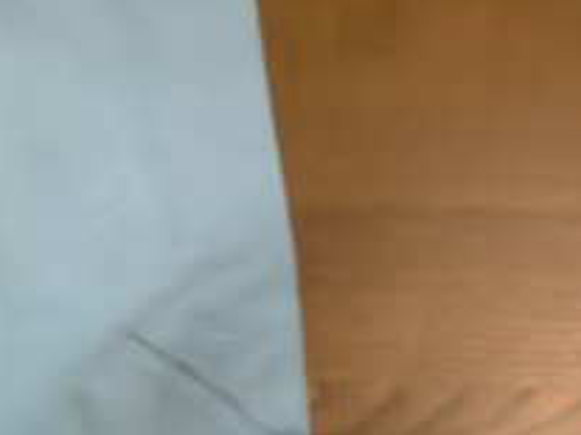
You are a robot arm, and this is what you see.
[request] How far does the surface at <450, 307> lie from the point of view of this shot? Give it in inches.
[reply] 17.5 in.
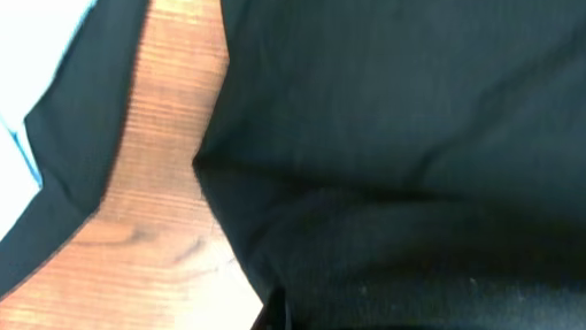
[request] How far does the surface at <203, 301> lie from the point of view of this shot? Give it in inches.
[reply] 9.6 in.
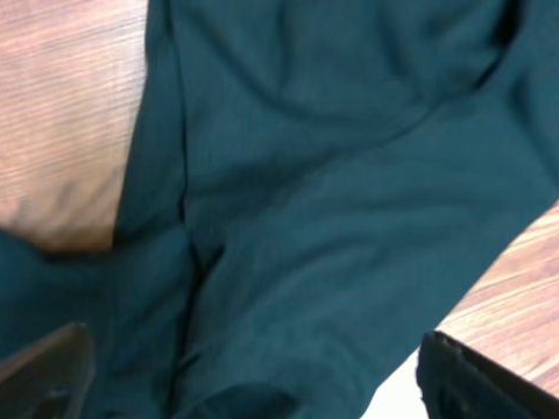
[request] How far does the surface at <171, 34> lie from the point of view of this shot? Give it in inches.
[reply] 9.4 in.
